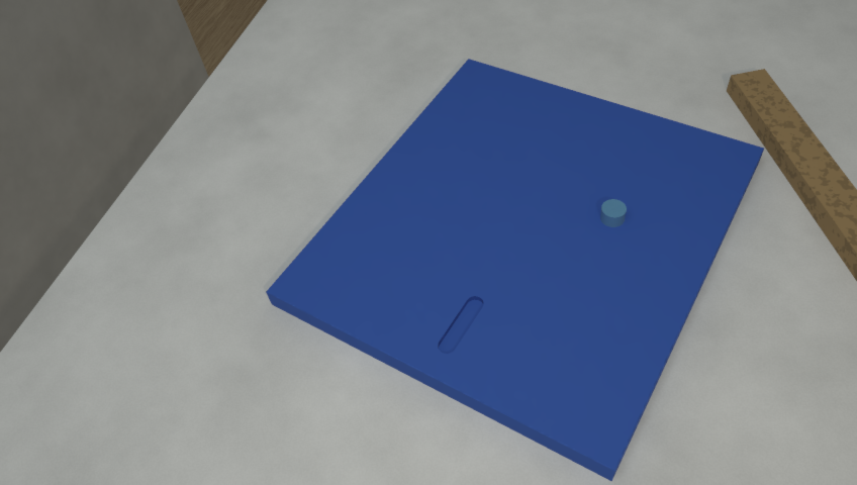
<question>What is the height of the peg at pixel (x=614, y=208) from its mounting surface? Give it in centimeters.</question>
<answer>0.8</answer>
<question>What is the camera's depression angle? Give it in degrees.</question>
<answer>51</answer>
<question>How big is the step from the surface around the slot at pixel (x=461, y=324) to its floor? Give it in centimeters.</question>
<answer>0.3</answer>
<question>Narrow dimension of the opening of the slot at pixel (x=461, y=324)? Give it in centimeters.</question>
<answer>0.9</answer>
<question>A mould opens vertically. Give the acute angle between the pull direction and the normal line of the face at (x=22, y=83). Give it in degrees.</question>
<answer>90</answer>
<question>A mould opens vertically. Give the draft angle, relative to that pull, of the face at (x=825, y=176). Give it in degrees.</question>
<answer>90</answer>
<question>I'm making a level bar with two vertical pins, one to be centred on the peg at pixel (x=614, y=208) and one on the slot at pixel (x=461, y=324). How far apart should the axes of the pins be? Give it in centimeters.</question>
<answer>10.2</answer>
